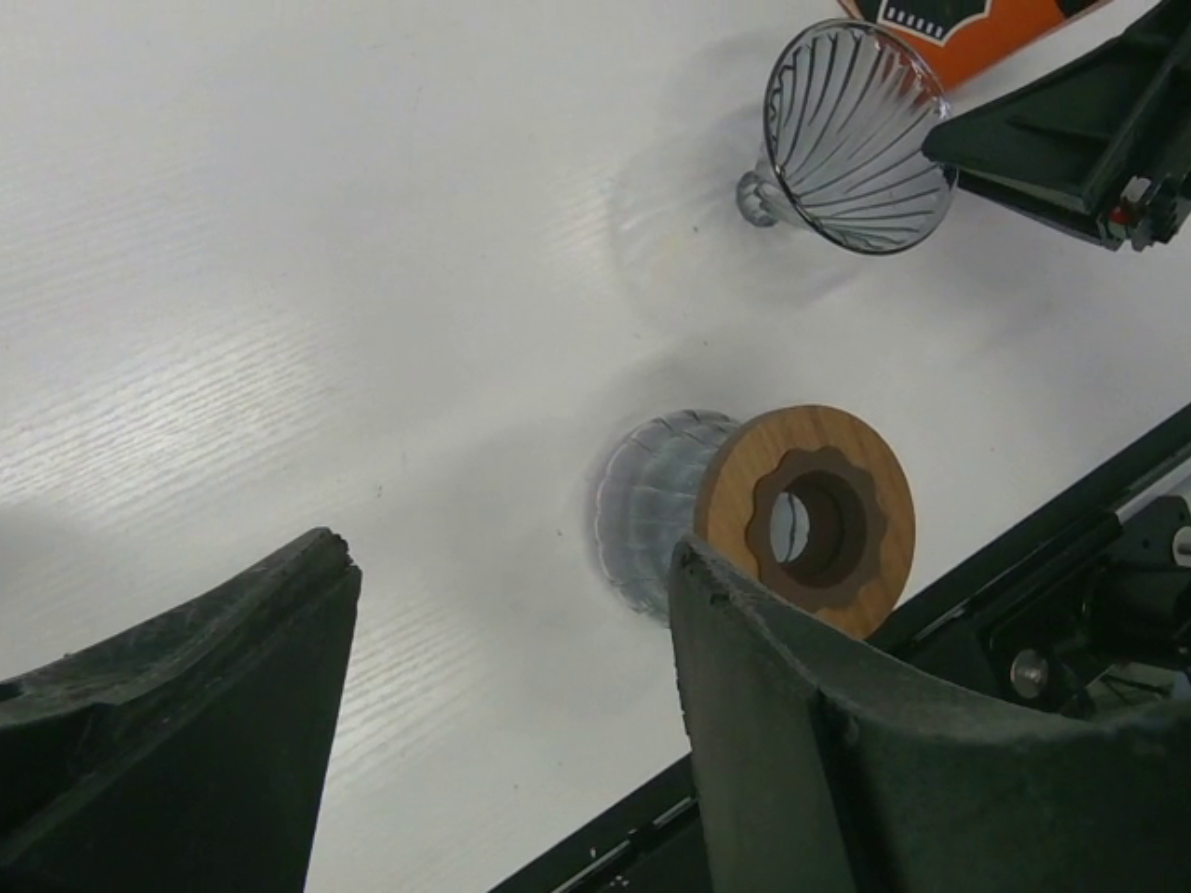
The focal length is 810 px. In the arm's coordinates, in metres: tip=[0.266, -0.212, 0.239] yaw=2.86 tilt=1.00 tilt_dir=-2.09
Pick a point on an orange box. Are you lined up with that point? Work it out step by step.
Orange box: at (964, 51)
Going straight down, the gripper lands at: (360, 525)
Gap right in the image: about 0.315 m
Gap up in the image: about 0.258 m
Image right, in the arm's axes = (cos(yaw), sin(yaw)) = (cos(2.86), sin(2.86)) = (-0.961, 0.278)
Image up, in the arm's axes = (-sin(yaw), cos(yaw)) = (-0.278, -0.961)
Move = gap right * image right + gap up * image up = 0.315 * (-0.961, 0.278) + 0.258 * (-0.278, -0.961) = (-0.374, -0.160) m
New position = tip + move = (0.266, -0.212) + (-0.374, -0.160) = (-0.108, -0.372) m
Distance to move = sqrt((-0.374)^2 + (-0.160)^2) = 0.407 m
Lined up (within 0.02 m)? 0.407 >= 0.02, so no
